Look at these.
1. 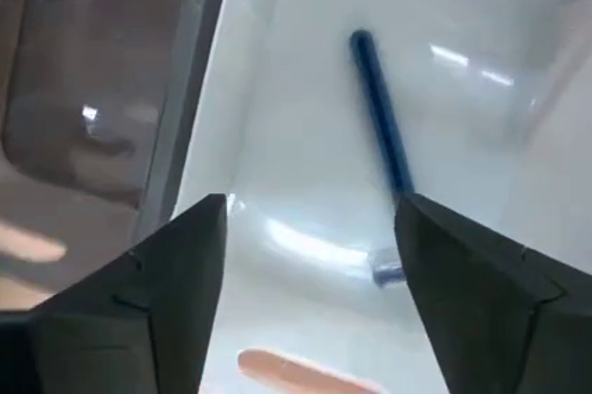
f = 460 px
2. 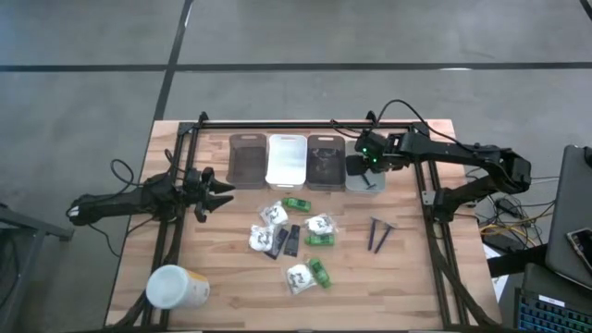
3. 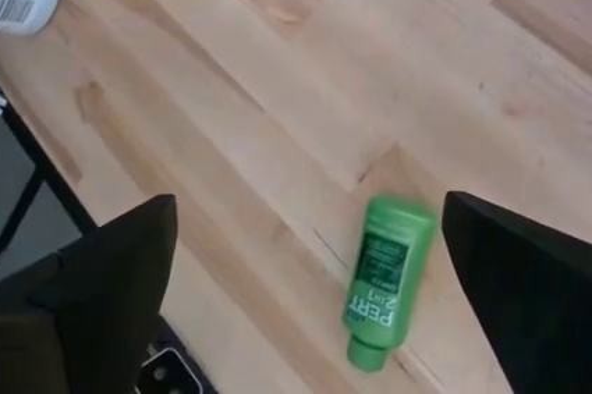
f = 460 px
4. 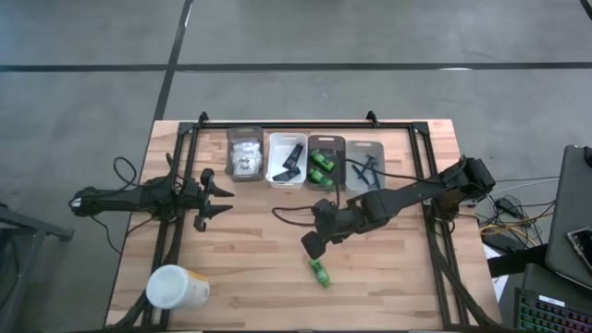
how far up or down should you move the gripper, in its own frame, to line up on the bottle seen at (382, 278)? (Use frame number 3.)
0.100 m down

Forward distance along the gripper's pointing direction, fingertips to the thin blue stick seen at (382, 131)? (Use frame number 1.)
0.096 m

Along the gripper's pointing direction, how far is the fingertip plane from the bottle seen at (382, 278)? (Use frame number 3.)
0.108 m

